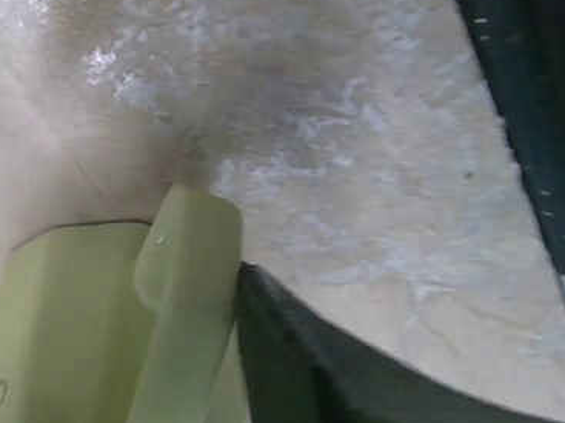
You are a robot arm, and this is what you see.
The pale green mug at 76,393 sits 14.5 centimetres from the camera.
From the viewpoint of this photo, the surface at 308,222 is 19.0 centimetres away.
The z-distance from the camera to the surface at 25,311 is 16.2 centimetres.
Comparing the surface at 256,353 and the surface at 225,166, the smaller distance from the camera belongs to the surface at 256,353.
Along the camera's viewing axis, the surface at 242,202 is 18.4 centimetres out.
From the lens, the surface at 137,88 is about 15.6 centimetres away.
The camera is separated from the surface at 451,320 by 22.3 centimetres.
